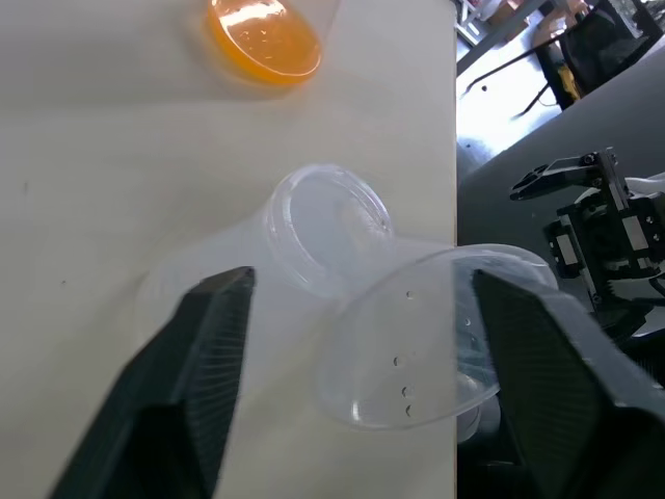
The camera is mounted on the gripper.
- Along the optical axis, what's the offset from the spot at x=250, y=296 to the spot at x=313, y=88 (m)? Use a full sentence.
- Relative to the camera, the spot at x=313, y=88 is deeper than the spot at x=250, y=296 by 0.225 m.
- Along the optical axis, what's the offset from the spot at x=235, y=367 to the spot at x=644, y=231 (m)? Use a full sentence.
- Relative to the camera, the spot at x=644, y=231 is deeper than the spot at x=235, y=367 by 0.166 m.
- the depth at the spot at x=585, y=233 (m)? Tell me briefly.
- The depth of the spot at x=585, y=233 is 0.276 m.
